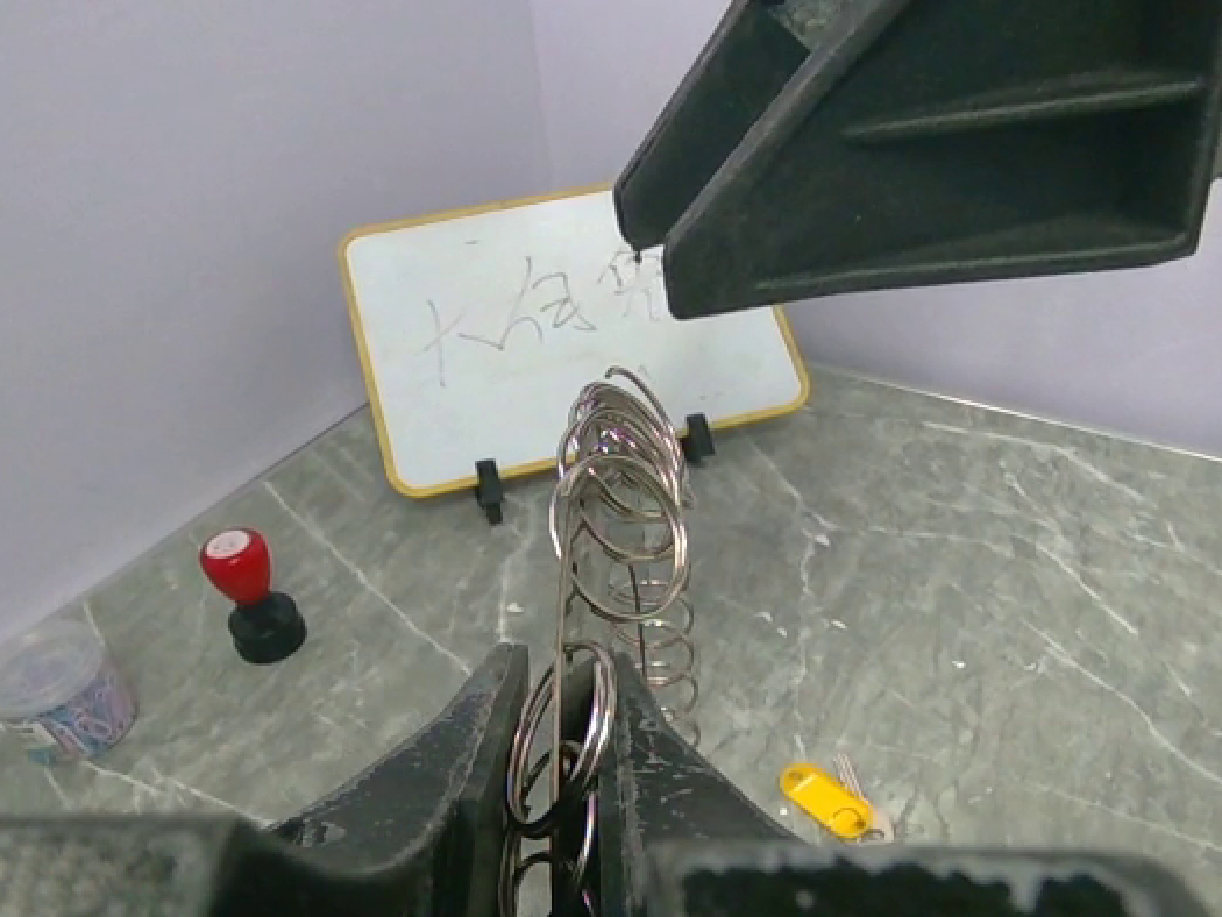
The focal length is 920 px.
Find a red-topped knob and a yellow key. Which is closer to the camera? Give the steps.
Red-topped knob: at (238, 559), depth: about 48.9 cm
Yellow key: at (843, 813), depth: about 41.3 cm
Depths: 41.3 < 48.9
Closer: yellow key
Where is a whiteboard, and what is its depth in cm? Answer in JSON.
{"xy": [496, 308], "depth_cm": 64.4}
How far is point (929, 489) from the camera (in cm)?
59.5
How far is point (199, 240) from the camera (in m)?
0.61
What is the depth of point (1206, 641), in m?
0.48
